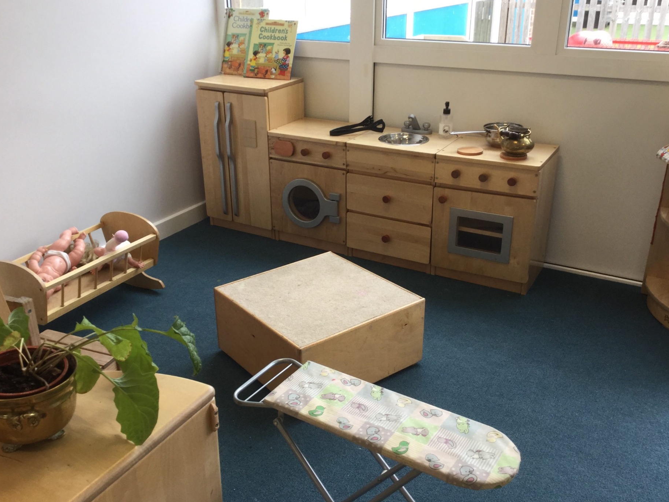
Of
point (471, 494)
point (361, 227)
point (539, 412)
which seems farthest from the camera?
point (361, 227)

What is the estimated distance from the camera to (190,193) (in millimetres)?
4244

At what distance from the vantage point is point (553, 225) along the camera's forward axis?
353cm

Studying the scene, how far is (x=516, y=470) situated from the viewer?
1415 millimetres

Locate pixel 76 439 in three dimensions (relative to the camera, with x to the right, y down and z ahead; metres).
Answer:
(-0.55, 0.40, 1.33)

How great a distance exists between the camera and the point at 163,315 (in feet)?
10.2

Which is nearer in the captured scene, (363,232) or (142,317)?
(142,317)

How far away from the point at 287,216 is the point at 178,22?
138 cm

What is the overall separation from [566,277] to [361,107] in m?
1.56

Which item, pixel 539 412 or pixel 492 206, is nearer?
pixel 539 412

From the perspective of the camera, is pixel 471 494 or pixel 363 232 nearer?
pixel 471 494

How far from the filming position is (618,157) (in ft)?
10.7

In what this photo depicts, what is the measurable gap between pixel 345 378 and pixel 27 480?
0.85 metres

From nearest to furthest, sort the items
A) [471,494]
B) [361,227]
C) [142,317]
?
[471,494], [142,317], [361,227]

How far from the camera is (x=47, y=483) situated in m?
1.21

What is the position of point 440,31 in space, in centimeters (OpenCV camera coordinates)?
(60, -123, 356)

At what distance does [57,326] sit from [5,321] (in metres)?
1.42

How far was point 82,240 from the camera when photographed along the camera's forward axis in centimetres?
313

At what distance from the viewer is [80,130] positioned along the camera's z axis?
11.0 ft

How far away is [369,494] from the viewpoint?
2.03 metres

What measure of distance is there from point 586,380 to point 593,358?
18 cm

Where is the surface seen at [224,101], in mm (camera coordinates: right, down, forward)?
(-672, -914, 3829)

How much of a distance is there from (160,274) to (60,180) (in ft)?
2.37
